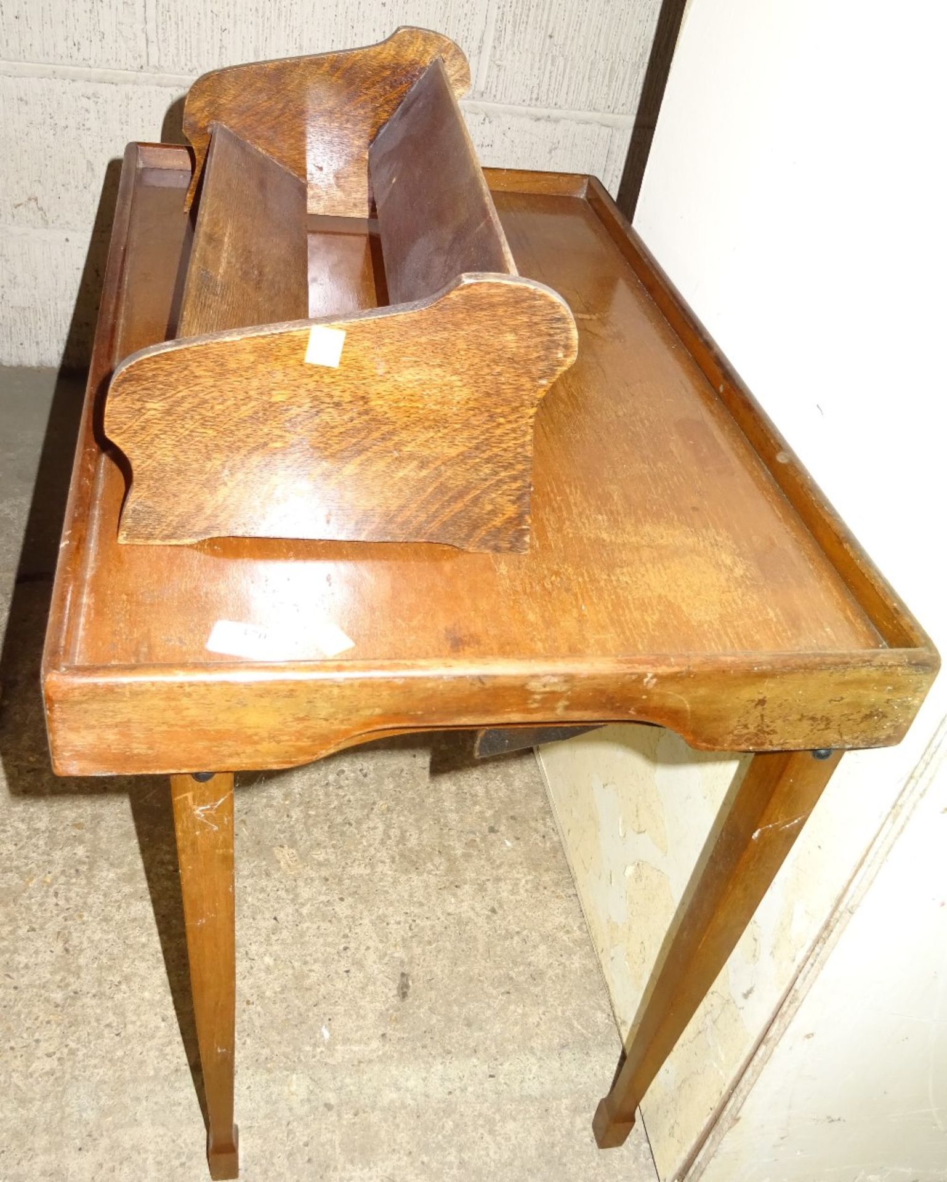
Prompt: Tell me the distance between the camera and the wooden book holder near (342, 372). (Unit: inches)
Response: 36.6 inches

